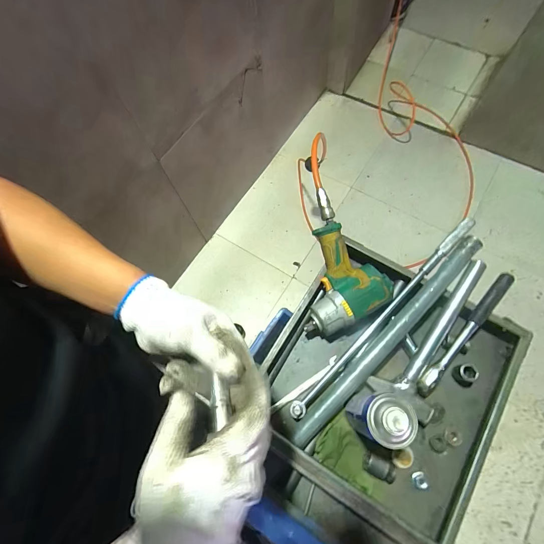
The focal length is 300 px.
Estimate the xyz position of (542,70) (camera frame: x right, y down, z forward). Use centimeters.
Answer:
(106.5, -79.5, 116.9)

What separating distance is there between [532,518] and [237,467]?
53.37 inches

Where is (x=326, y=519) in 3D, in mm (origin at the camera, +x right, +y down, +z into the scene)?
(88, 395, 474)

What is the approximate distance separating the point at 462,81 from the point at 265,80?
3.637ft

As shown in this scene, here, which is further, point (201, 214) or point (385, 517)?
point (201, 214)

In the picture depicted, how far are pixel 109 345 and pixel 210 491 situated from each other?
0.261 metres

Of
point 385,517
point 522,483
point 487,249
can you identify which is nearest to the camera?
point 385,517

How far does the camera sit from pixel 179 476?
0.749 ft

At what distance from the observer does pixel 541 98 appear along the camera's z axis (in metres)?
1.202

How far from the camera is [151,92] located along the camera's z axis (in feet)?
2.620

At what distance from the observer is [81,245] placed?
31.6cm

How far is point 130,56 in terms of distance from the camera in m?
0.695

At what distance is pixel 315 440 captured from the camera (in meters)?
0.493

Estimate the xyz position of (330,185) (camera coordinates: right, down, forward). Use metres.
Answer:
(0.304, -0.453, 1.545)

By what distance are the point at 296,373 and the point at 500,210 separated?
1.443 meters

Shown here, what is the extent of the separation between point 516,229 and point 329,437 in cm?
145.7

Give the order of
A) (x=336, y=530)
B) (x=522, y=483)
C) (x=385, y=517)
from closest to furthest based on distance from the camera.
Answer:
1. (x=385, y=517)
2. (x=336, y=530)
3. (x=522, y=483)

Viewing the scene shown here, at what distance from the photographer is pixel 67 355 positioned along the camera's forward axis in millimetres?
295

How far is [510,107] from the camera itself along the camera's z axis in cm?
130.7

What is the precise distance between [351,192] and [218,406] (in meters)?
1.441

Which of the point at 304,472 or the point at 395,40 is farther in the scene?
the point at 395,40

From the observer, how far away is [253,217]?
1.517 meters
